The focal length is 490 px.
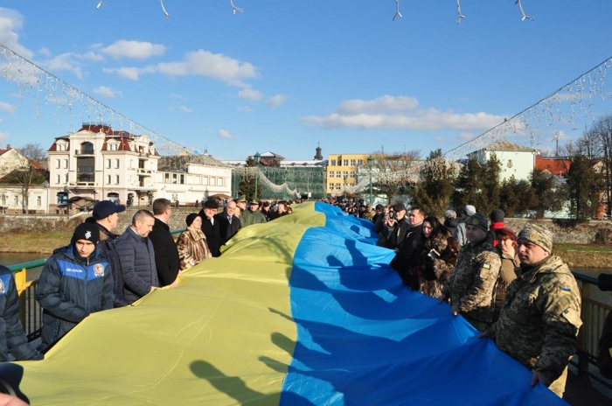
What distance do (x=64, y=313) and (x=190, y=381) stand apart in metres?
1.36

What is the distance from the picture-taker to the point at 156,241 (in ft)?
18.1

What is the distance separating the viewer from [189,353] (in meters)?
3.44

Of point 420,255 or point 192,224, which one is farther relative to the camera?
point 192,224

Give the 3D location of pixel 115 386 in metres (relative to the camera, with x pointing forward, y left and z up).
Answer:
(3.01, 1.18, -1.14)

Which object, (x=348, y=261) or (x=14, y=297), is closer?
(x=14, y=297)

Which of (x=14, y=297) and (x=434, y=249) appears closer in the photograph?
(x=14, y=297)

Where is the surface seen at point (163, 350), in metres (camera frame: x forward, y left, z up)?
(3.45, 1.02, -1.05)

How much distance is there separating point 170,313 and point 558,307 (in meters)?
2.80

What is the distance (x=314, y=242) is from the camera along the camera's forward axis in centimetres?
739

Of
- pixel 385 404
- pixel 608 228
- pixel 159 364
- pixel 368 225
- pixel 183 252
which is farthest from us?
pixel 608 228

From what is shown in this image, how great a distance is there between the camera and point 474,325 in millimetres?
4273

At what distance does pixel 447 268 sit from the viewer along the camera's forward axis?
5.50 m

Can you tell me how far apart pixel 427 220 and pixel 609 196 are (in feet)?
158

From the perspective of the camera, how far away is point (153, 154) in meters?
61.3

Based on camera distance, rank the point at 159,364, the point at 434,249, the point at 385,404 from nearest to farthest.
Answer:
1. the point at 385,404
2. the point at 159,364
3. the point at 434,249

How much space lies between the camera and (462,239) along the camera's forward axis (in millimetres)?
7441

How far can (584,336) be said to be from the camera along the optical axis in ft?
16.0

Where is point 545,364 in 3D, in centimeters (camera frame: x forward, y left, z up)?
(278, -137, -92)

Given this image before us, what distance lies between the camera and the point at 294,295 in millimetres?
5500

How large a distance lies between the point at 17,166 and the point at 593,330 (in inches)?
3048

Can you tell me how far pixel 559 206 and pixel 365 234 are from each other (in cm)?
3591

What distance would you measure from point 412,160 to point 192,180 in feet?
102
